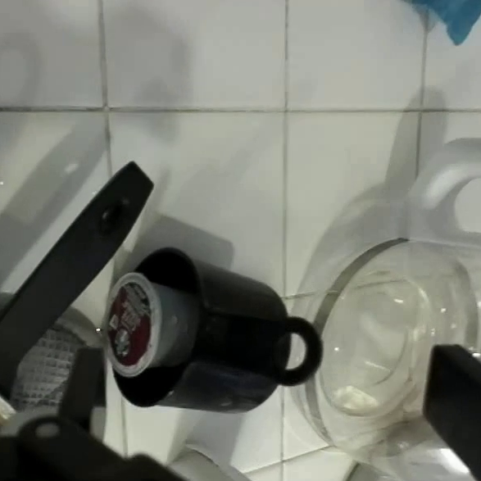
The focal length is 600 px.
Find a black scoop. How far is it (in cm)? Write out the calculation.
Location: (236, 320)
Edges: (206, 410), (237, 273)
Span in the image = sqrt((237 - 206)^2 + (410 - 273)^2) = 140 px
Actual span: about 6.4 cm
Distance from the camera = focal length * actual span / span in the image = 600 * 6.4 / 140 = 27.4 cm
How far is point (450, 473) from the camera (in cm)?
33.7
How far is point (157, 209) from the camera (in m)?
0.317
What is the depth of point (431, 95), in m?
0.390
